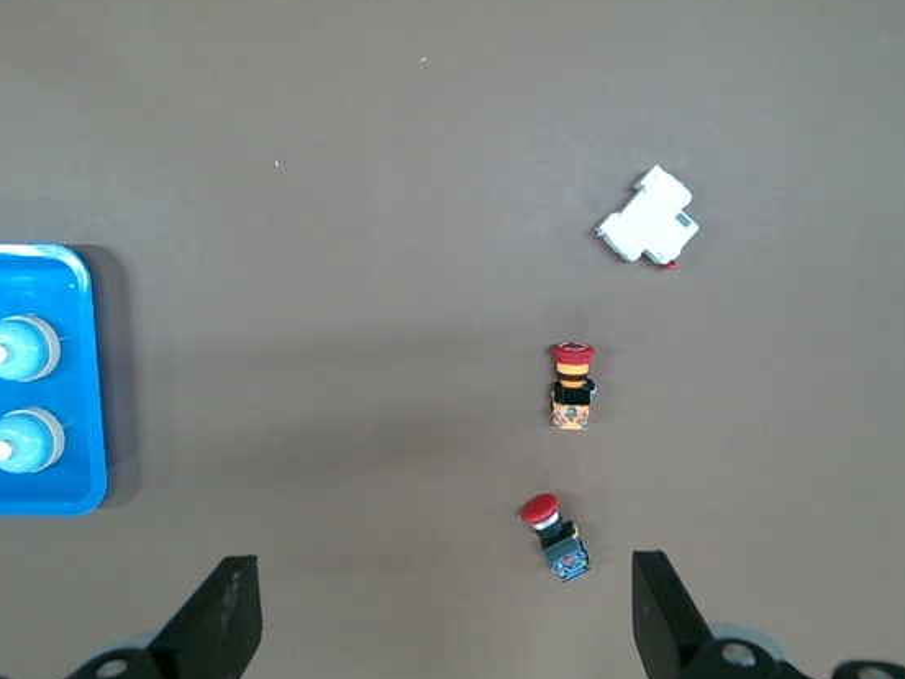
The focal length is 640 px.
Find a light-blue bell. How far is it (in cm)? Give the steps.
Location: (18, 348)
Endpoints: (19, 315), (19, 381)
Size in the image = 381 - 315 = 66 px
True size ≈ 6.2 cm
Depth = focal length × true size / size in the image = 640 × 6.2 / 66 = 60.1 cm
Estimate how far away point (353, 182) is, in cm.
59.3
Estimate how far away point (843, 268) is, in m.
0.582
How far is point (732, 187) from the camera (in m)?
0.577
